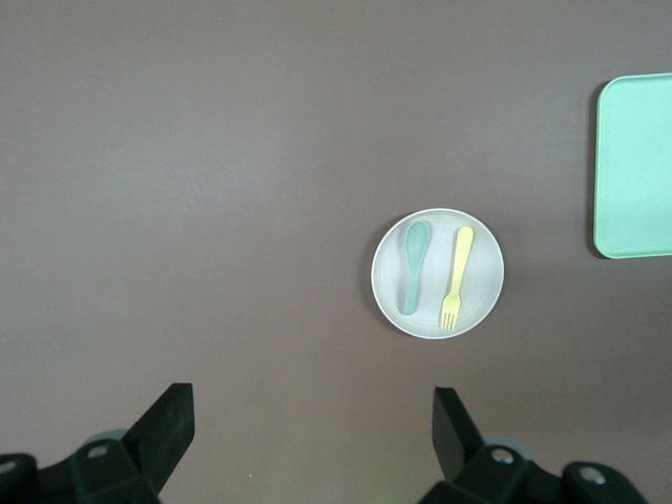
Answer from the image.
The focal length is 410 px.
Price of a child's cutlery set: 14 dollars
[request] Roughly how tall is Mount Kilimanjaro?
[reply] Mount Kilimanjaro is about 5,895 metres tall.
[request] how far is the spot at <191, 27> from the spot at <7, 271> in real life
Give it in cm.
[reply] About 46.6 cm.
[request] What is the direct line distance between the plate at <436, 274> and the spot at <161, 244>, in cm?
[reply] About 42.5 cm.
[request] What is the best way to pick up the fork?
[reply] By the handle, not the prongs.
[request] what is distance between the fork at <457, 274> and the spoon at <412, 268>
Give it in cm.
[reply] About 7.0 cm.
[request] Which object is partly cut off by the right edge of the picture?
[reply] It is a mint green tray with rounded corners.
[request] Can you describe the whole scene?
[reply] A white round plate holding a green spoon and a yellow fork sits on a plain grey-brown surface. A mint green tray is partly visible at the right, and two black gripper fingers reach in from the bottom.
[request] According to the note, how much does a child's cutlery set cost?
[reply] 14 dollars
